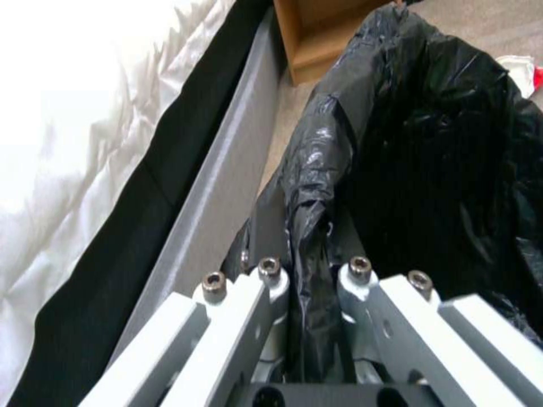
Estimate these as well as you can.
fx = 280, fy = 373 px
Q1. I want to know how far the spot at (319, 52) is from the camera.
A. 7.7 inches
B. 40.9 inches
C. 13.4 inches
D. 23.4 inches
A1. B. 40.9 inches

Q2. What's the distance from my viewpoint to the spot at (22, 59)?
A. 11.0 inches
B. 6.7 inches
C. 18.1 inches
D. 29.9 inches
A2. A. 11.0 inches

Q3. Estimate how far from the lens the spot at (41, 84) is.
A. 11.5 inches
B. 22.5 inches
A3. A. 11.5 inches

Q4. Tell me how far it is between the spot at (22, 59) and the spot at (40, 137).
A. 0.6 inches
B. 1.2 inches
C. 4.7 inches
D. 2.4 inches
A4. D. 2.4 inches

Q5. How far is the spot at (508, 248) located from the spot at (474, 200)?
A. 0.9 inches
B. 1.3 inches
A5. B. 1.3 inches

Q6. Taking 7.2 inches as the threshold, is the spot at (40, 137) beyond it from the camera?
A. Yes
B. No
A6. A. Yes

Q7. Quick one: depth of the spot at (474, 200)?
A. 1.8 inches
B. 7.3 inches
C. 3.7 inches
A7. B. 7.3 inches

Q8. What distance is the spot at (205, 150) from the camera at?
A. 25.5 inches
B. 12.7 inches
A8. A. 25.5 inches

